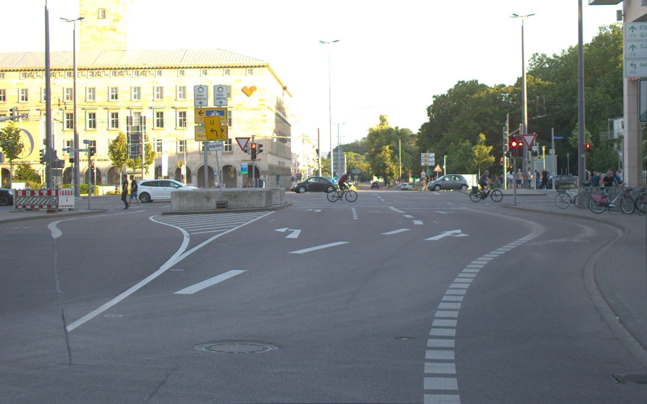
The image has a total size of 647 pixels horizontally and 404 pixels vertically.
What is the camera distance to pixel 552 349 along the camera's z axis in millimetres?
10748

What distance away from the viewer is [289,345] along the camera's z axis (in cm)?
1086

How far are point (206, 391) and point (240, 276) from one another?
26.9 feet

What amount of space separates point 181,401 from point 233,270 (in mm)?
9525

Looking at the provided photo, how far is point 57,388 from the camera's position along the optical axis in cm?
877

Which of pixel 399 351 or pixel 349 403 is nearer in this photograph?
pixel 349 403

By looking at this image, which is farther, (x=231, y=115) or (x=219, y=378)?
(x=231, y=115)

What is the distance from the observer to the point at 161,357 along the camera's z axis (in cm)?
1005

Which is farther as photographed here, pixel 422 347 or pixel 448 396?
pixel 422 347

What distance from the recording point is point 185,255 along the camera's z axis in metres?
20.3

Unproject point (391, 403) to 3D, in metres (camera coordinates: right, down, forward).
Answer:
(0.50, 1.45, 8.17)

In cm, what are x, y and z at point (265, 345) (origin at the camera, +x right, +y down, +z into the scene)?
(-53, 138, 1083)

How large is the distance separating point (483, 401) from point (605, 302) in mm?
6477

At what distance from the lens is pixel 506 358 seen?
10.2 meters

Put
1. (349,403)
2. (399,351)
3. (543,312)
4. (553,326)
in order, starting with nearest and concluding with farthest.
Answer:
(349,403) → (399,351) → (553,326) → (543,312)

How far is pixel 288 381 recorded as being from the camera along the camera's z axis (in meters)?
8.94

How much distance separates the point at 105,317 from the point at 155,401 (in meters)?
4.52

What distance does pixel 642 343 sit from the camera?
11.1 metres

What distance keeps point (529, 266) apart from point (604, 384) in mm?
9804

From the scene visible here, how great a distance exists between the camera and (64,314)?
42.4 feet

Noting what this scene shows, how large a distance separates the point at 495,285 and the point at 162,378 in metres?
7.87

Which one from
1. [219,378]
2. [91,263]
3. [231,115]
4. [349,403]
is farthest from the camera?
[231,115]

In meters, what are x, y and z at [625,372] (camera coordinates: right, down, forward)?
(2.53, 1.44, 9.60)
